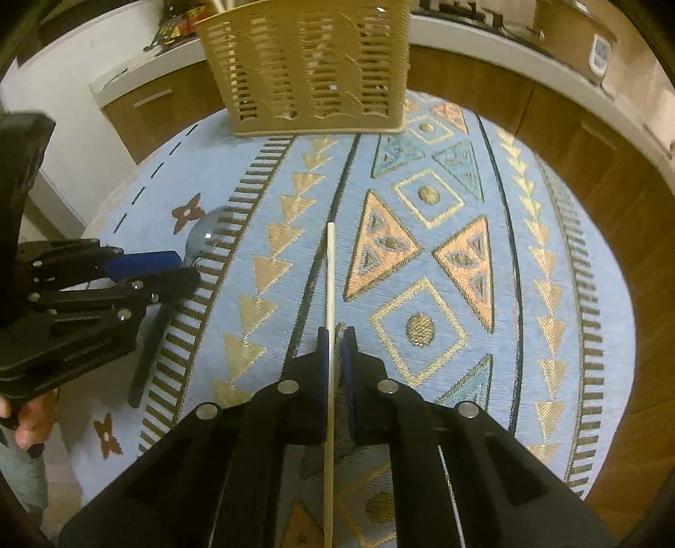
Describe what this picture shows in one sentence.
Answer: Black gripper jaws hold a thin pale stick above a blue patterned surface in a kitchen, with a yellowish basket at the far end and another gripper near a spoon on the left.
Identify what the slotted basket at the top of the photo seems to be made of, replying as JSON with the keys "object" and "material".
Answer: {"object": "slotted basket", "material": "plastic"}
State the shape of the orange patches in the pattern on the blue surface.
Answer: Triangles
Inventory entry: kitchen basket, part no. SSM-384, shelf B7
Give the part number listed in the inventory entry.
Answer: SSM-384
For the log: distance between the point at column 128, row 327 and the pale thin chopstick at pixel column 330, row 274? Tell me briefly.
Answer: Looks like 11.3 centimetres.
